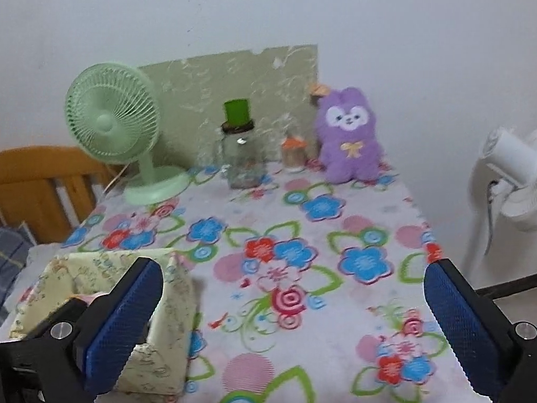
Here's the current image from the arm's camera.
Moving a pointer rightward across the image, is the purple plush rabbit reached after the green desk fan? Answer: Yes.
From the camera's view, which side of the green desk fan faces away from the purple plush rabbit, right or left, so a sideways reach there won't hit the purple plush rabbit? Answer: Left.
